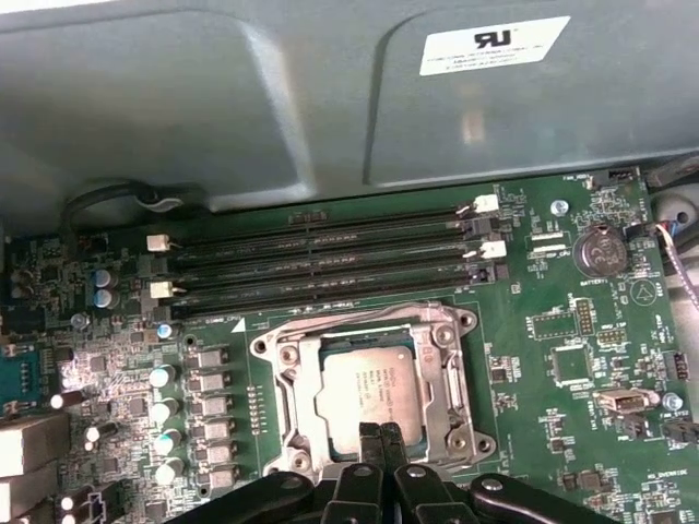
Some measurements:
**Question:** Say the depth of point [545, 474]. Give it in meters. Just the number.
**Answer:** 0.191

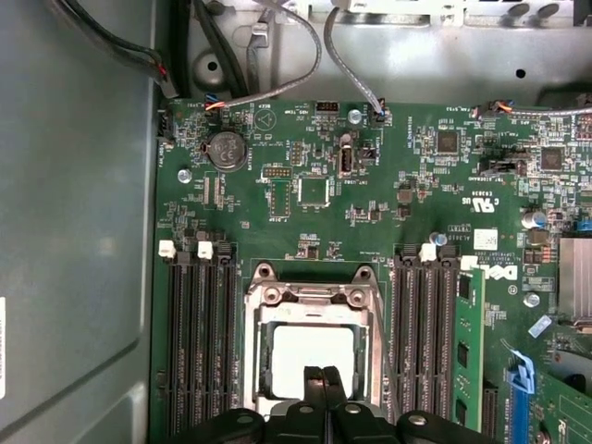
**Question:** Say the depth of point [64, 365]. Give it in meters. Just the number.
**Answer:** 0.134

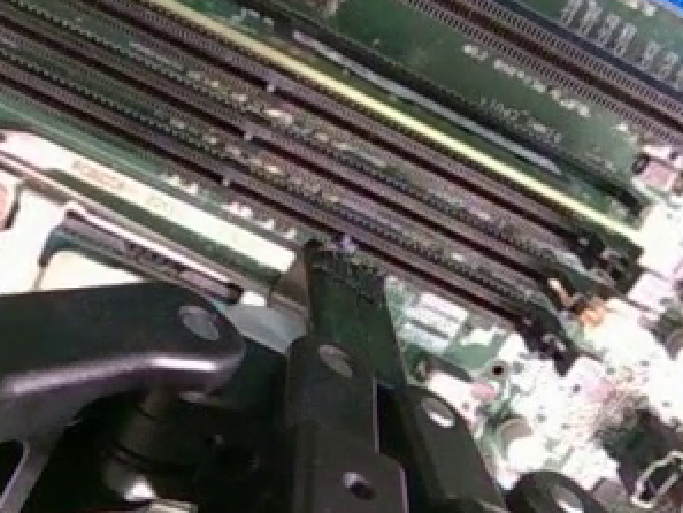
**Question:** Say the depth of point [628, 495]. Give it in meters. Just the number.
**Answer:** 0.219

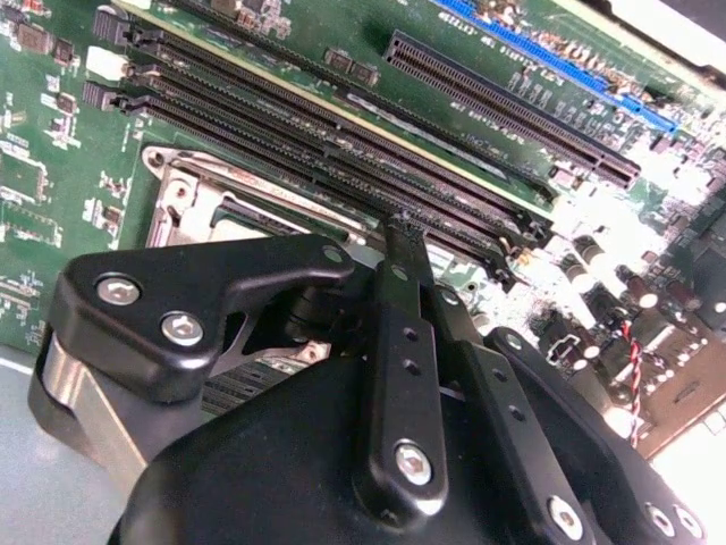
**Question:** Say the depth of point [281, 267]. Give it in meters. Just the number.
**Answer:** 0.101

